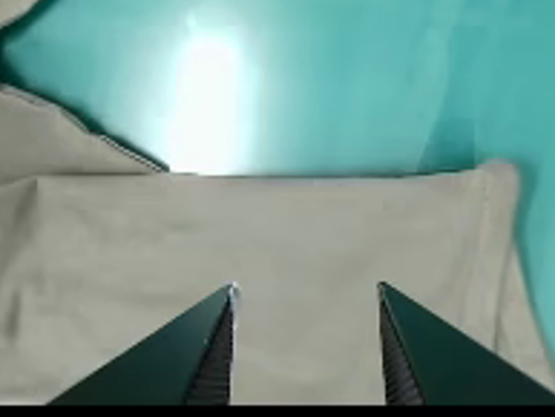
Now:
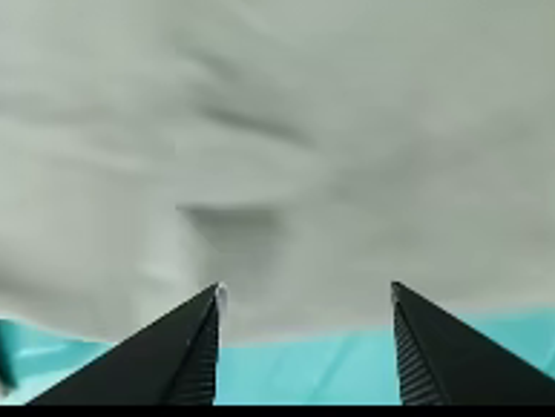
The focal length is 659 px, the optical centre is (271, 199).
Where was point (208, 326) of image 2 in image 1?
on the gripper
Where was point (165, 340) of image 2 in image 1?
on the gripper
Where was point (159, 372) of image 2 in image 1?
on the gripper
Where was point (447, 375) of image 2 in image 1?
on the gripper
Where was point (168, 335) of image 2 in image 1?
on the gripper
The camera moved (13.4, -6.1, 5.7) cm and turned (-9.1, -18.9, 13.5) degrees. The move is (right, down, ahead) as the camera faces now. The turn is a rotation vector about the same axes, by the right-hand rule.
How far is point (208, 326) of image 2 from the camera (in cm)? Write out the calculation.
Match in image 1: it moves with the camera, so can't triangulate
Estimated depth ≈ 14.9 cm
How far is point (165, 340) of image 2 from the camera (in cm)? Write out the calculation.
Match in image 1: it moves with the camera, so can't triangulate
Estimated depth ≈ 13.1 cm
